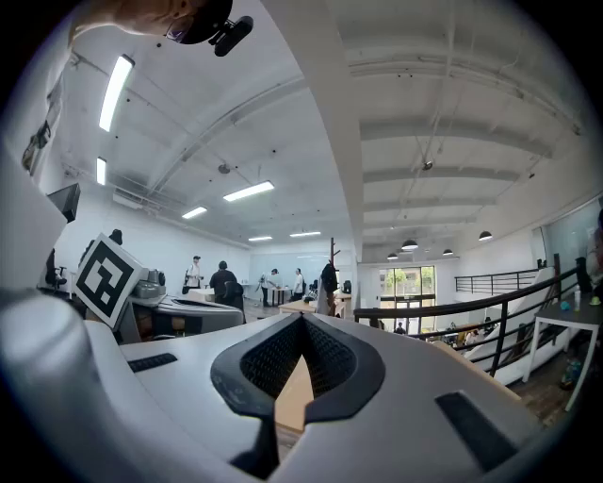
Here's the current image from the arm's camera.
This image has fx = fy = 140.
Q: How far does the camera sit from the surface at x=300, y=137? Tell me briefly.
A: About 2.22 metres.
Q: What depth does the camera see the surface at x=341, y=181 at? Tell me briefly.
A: Somewhere near 1.23 metres.
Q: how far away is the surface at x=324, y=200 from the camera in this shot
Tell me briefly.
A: The camera is 4.21 metres from the surface at x=324, y=200.
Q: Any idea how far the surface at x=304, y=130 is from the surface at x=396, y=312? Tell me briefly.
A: Estimated: 2.84 metres.
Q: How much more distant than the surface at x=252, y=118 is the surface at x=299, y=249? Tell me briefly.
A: It's 4.12 metres farther away.
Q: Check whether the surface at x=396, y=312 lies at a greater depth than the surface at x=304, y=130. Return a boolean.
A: false
